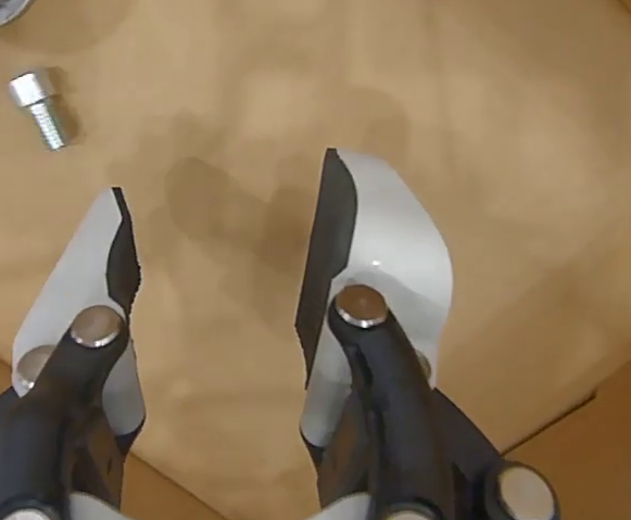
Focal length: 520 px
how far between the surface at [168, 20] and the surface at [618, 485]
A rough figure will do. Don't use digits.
Six inches
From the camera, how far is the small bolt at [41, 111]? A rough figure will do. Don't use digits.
Five inches
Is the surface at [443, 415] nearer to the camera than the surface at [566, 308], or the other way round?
The surface at [443, 415]
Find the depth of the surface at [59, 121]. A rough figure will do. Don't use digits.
Five inches
